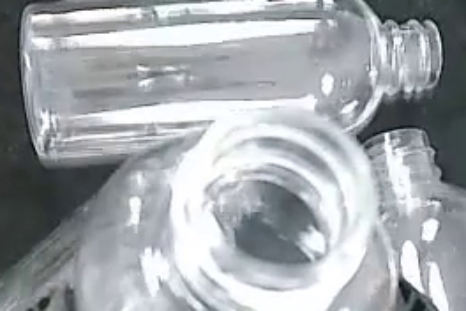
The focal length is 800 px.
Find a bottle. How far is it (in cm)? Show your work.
Pixel: (124, 75)
Opposite edges: (24, 87), (440, 55)
Apparent span = √((440 - 24)² + (87 - 55)²) = 417 px
True span ≈ 11.2 cm
Depth = focal length · true span / apparent span = 800 · 11.2 / 417 = 21.5 cm
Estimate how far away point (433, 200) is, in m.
0.203
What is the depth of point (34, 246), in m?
0.229
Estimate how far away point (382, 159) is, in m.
0.211
